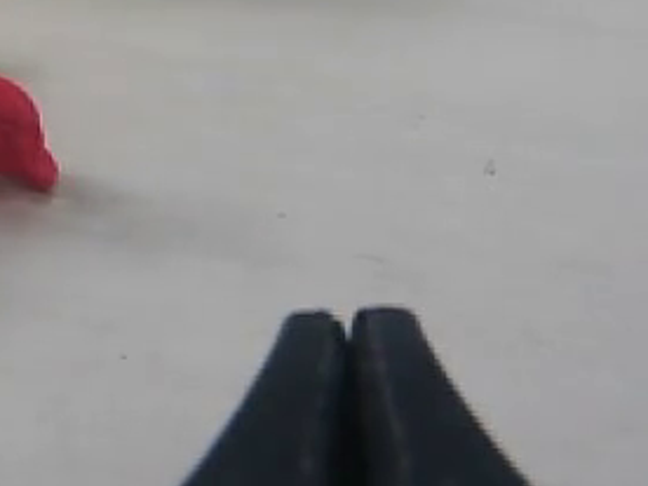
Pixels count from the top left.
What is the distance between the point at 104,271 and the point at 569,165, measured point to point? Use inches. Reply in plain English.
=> It's about 6.8 in.
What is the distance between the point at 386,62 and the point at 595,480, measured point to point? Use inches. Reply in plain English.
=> It's about 7.9 in.
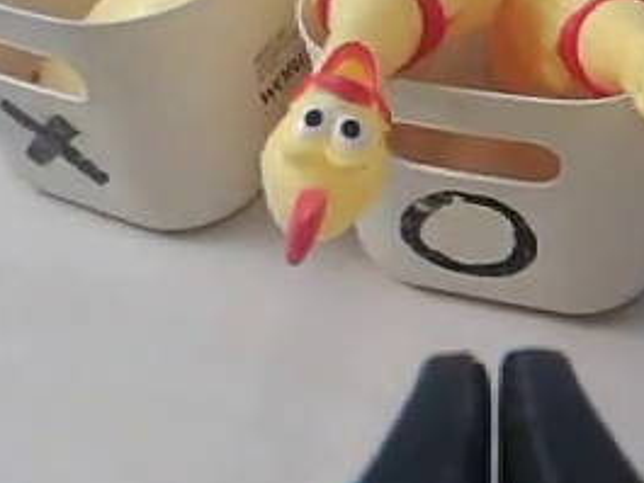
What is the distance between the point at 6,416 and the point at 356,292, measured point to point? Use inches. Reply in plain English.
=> It's about 6.5 in.
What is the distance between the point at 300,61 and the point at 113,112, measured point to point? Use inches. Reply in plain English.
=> It's about 4.2 in.
